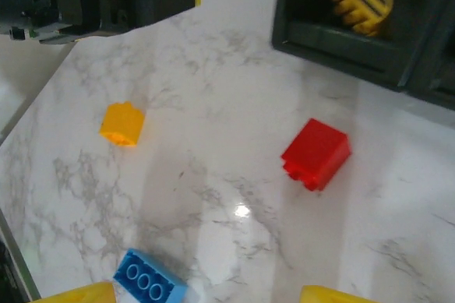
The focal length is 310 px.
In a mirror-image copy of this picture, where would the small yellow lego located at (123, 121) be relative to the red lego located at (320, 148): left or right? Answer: right
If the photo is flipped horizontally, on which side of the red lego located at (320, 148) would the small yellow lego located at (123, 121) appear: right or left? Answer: right
